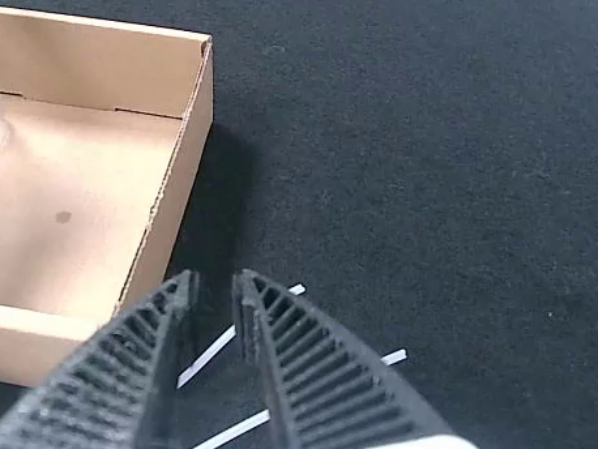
nearer to lens (the surface at (103, 285) / the surface at (282, 132)): The surface at (103, 285).
nearer to lens (the surface at (17, 152) / the surface at (509, 43)): The surface at (17, 152).
nearer to lens (the surface at (556, 359) / the surface at (509, 41)): The surface at (556, 359).
lens-to-surface at (575, 182) distance: 31.7cm.
spatial distance the surface at (509, 43) to the surface at (103, 285): 29.0cm.
the surface at (509, 41) distance from the surface at (556, 359): 21.7cm.
